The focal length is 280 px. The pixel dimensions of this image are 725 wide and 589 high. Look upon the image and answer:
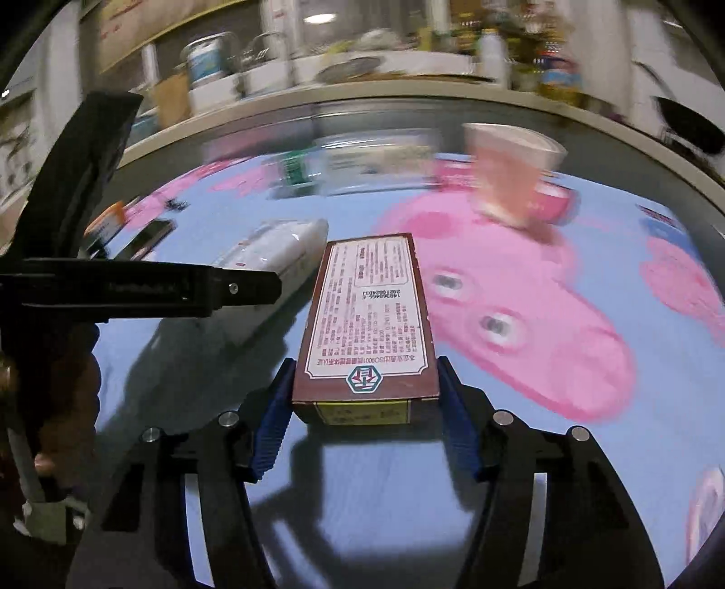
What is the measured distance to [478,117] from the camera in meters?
0.62

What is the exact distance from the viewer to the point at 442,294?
6.75 inches

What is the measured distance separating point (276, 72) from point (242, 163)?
29.98 inches

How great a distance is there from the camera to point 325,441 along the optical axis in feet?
0.38

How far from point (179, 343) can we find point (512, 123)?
907mm

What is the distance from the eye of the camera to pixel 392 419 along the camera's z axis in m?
0.10

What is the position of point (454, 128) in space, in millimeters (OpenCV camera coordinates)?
(248, -459, 644)

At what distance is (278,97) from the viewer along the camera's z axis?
556 mm

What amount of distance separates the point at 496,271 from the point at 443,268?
0.04 m

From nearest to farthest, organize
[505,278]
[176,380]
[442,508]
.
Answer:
[442,508]
[176,380]
[505,278]

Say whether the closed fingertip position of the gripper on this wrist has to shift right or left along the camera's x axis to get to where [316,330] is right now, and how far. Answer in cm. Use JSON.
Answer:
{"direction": "left", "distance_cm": 2.1}

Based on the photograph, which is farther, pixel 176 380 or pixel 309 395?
pixel 176 380

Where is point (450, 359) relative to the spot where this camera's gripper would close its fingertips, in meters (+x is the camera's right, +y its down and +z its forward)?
(0.044, -0.003, 0.010)

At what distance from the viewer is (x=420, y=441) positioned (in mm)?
113

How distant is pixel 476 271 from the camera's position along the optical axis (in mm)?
183

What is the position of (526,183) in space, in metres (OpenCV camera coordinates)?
(0.131, -0.090, 0.185)

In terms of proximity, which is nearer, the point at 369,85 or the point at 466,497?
the point at 466,497

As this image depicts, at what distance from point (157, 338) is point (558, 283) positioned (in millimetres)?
303

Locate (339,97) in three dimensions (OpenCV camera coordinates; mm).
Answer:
(-62, -499, 572)

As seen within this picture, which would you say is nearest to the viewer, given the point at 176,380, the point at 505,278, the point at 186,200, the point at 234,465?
the point at 234,465

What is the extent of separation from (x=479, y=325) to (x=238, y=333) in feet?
0.45

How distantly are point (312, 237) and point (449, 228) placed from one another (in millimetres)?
120

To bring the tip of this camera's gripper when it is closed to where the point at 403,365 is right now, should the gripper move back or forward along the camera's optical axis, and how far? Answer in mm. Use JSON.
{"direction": "back", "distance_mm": 35}

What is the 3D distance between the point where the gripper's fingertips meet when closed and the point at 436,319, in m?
0.06

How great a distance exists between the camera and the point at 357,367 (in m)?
0.10

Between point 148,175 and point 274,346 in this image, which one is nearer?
point 274,346

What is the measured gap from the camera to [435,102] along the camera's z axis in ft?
1.95
